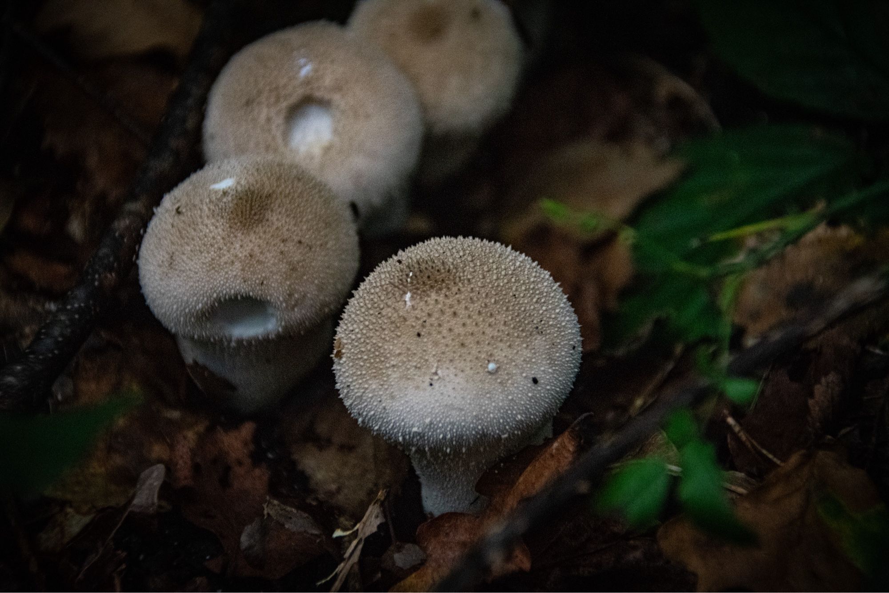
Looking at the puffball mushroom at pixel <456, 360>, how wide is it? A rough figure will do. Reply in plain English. The estimated width of the puffball mushroom at pixel <456, 360> is 4 centimeters.
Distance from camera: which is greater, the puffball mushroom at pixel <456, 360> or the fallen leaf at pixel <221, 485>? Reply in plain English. Of the puffball mushroom at pixel <456, 360> and the fallen leaf at pixel <221, 485>, the camera is farther from the fallen leaf.
